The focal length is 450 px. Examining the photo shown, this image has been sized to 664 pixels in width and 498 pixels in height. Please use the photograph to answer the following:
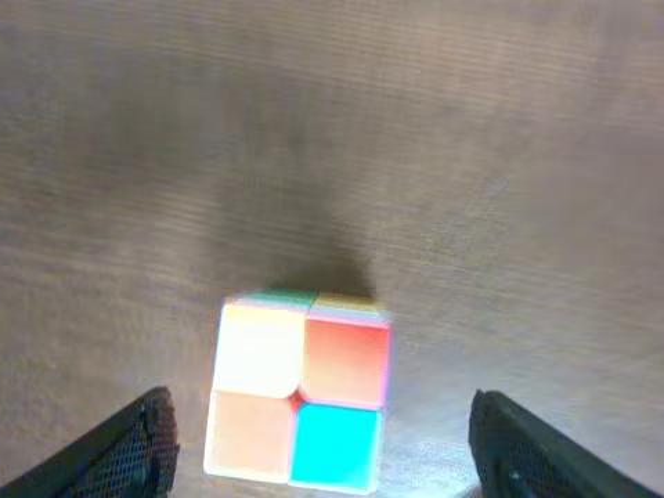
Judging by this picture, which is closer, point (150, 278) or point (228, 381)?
point (228, 381)

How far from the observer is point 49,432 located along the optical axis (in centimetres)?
18.2

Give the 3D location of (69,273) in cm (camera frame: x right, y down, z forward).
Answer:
(-10.8, 1.0, 18.3)

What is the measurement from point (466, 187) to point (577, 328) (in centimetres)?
7.1

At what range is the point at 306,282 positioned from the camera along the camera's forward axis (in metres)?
0.181

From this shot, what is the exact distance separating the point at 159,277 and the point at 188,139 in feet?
0.189

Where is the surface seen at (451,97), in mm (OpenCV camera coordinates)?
(48, -61, 180)

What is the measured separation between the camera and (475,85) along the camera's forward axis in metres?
0.180

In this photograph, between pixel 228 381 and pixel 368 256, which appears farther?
pixel 368 256

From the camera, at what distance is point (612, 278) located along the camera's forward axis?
7.04 inches

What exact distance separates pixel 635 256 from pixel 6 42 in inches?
10.73

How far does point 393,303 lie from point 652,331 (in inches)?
4.08

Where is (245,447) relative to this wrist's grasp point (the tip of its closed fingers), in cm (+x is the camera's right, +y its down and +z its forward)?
(-2.4, 2.3, 3.5)

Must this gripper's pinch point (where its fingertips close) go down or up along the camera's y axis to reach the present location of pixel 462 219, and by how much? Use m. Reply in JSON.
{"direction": "up", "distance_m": 0.046}

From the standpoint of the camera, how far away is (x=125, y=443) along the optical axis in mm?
70

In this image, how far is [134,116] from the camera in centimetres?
18.3

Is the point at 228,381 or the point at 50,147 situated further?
the point at 50,147

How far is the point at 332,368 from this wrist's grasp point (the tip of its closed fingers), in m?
0.035

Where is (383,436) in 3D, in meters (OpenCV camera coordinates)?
(0.021, 0.075, 0.180)

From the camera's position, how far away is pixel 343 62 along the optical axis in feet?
0.595

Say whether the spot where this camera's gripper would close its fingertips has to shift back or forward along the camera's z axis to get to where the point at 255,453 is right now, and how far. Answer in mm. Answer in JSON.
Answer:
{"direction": "forward", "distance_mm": 34}

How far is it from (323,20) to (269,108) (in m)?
0.042

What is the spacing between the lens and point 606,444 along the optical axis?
0.178 meters

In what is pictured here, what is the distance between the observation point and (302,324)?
130 millimetres

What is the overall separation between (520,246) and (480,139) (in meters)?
0.046
